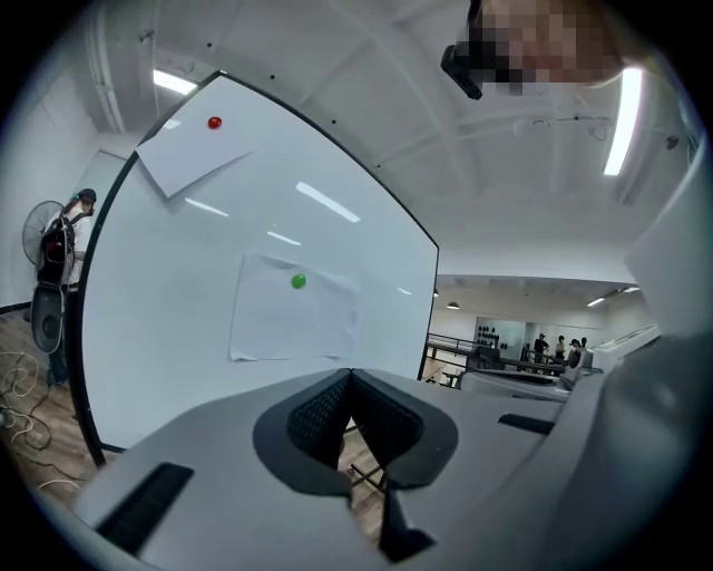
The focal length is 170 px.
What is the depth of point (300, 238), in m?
0.355
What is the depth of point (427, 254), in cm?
81.6
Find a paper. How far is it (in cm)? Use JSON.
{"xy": [292, 323], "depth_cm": 34.4}
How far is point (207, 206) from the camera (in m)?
0.222
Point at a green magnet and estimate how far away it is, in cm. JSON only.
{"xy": [298, 281], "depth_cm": 35.4}
